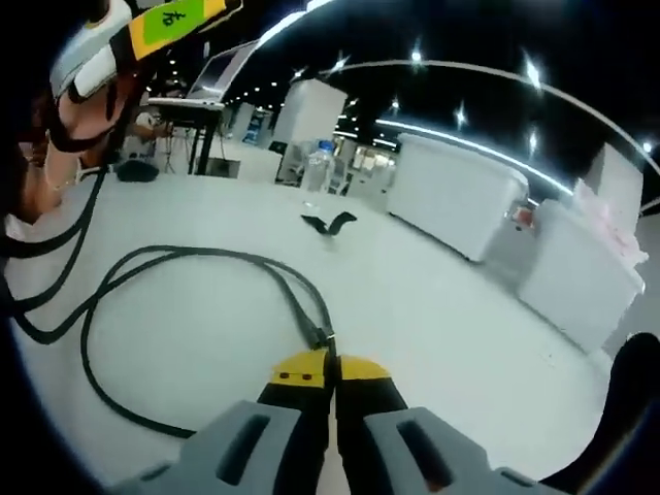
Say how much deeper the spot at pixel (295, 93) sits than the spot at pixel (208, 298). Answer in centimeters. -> 390.7
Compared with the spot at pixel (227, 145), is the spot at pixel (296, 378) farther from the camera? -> No.
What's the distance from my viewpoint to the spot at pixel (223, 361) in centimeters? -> 9.4
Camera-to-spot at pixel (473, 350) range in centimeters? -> 17.5
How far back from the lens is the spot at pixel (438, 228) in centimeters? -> 58.3
